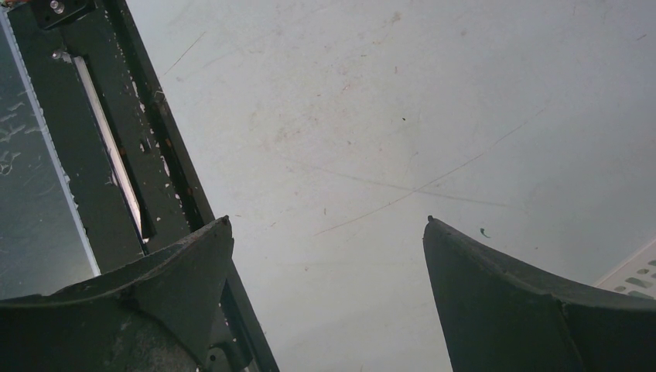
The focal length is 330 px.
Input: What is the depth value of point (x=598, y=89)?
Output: Roughly 321 millimeters from the viewpoint.
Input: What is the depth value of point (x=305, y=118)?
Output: Roughly 356 millimeters from the viewpoint.
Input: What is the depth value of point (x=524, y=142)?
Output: Roughly 328 millimeters from the viewpoint.
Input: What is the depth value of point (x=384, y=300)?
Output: Roughly 340 millimeters from the viewpoint.
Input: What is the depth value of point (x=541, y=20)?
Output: Roughly 330 millimeters from the viewpoint.
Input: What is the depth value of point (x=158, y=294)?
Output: Roughly 83 millimeters from the viewpoint.
